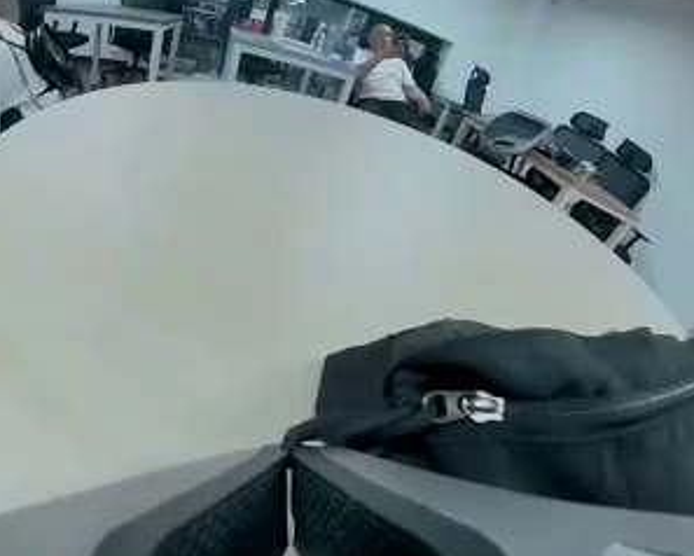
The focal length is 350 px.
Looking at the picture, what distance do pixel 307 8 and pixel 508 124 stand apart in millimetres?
2851

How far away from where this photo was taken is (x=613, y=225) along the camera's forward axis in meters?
2.482

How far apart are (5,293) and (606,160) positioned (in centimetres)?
350.8

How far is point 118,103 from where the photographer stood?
0.339m

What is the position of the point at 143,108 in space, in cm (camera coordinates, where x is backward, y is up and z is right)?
(-35.3, 20.6, -23.7)

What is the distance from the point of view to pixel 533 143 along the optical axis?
1863 mm

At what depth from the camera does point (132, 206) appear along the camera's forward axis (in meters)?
0.217

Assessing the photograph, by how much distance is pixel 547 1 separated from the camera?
11.127 feet

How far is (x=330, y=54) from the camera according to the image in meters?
2.062

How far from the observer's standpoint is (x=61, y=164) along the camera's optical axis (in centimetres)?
21.7

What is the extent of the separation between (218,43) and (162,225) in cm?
435.1

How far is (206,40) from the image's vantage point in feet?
11.005

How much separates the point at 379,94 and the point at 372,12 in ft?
6.482

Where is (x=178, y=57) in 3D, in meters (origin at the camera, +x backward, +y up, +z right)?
(-3.391, 2.595, -1.875)

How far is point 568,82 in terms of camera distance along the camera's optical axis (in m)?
3.258

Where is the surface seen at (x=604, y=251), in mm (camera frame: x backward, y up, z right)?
(-667, 55, 535)

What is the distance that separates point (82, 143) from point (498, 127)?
7.341 ft
